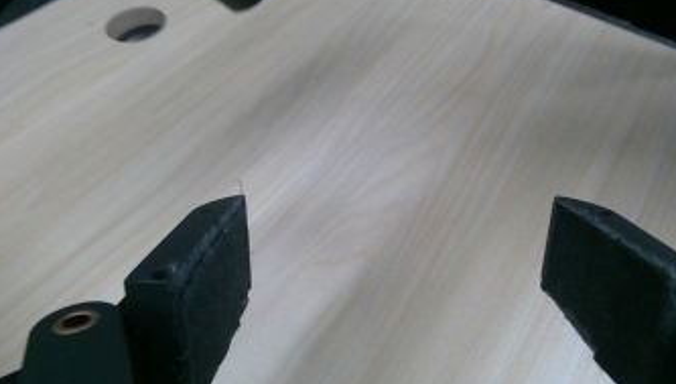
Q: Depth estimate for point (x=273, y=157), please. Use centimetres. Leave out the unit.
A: 30.3
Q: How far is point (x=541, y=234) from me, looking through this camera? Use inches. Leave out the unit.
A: 10.5
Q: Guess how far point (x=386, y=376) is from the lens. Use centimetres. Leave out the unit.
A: 22.4
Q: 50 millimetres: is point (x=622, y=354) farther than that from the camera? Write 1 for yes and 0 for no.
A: 1
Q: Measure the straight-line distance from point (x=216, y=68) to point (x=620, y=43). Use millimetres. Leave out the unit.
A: 340
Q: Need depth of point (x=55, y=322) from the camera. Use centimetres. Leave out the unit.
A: 6.6
